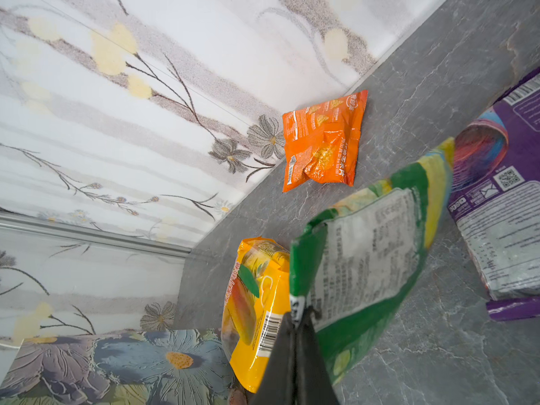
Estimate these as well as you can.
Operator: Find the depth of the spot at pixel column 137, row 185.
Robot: ~609mm
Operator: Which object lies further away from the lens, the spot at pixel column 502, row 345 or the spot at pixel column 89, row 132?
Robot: The spot at pixel column 89, row 132
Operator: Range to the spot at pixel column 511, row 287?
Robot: ~129mm
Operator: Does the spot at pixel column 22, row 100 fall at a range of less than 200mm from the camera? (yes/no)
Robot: No
